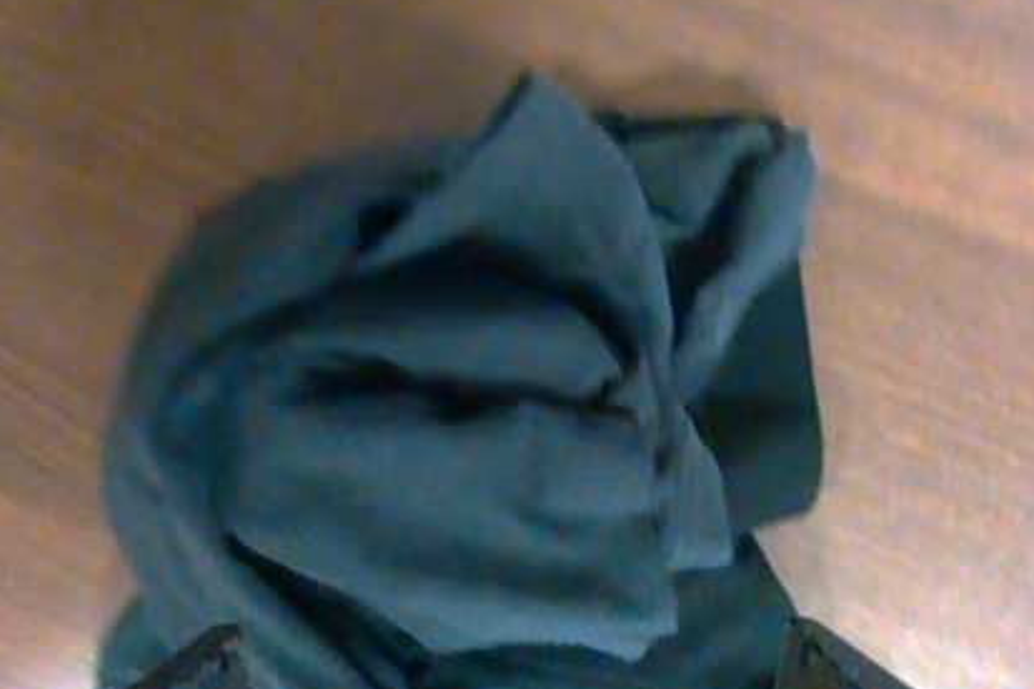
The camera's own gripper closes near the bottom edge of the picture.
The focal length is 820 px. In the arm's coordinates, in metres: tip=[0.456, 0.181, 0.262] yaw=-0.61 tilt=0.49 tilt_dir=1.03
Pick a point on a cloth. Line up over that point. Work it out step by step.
Cloth: at (471, 359)
Going straight down, the gripper lands at: (535, 500)
Offset right in the image ≈ -0.021 m
Offset up in the image ≈ 0.045 m
Image right, in the arm's axes = (cos(yaw), sin(yaw)) = (cos(-0.61), sin(-0.61)) = (0.820, -0.573)
Image up, in the arm's axes = (-sin(yaw), cos(yaw)) = (0.573, 0.820)
Move = offset right × image right + offset up × image up = -0.021 × (0.820, -0.573) + 0.045 × (0.573, 0.820) = (0.009, 0.049) m
New position = tip + move = (0.456, 0.181) + (0.009, 0.049) = (0.465, 0.230) m
Length of the move = √(0.009² + 0.049²) = 0.050 m
Lined up before moving (within 0.02 m)? 0.050 ≥ 0.02, so no
